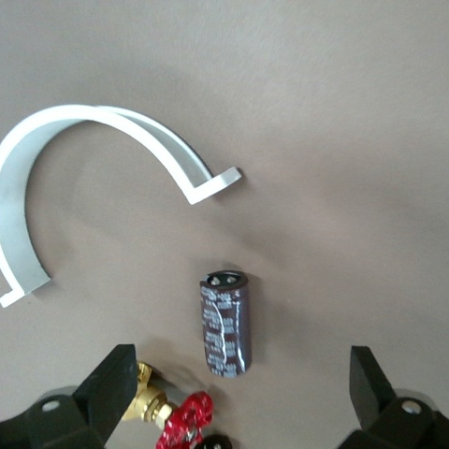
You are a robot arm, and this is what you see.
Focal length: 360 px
Question: How far must you still advance to be level with the dark capacitor?
[1] 14 centimetres [2] 3 centimetres [3] 9 centimetres [4] 5 centimetres
Answer: [4]

Question: How far must you still advance to be level with the white curved clamp?
[1] 9 centimetres [2] 16 centimetres
Answer: [1]

Question: Compute the x-y correction (end-effector frame, no approach) needed to point the gripper at the white curved clamp.
[1] left 16 centimetres; up 8 centimetres [2] right 16 centimetres; down 8 centimetres [3] left 16 centimetres; down 8 centimetres [4] right 16 centimetres; up 8 centimetres
Answer: [1]

Question: Horizontal alignment with the dark capacitor requires moving which way, left or right?
[1] right [2] left
Answer: [2]

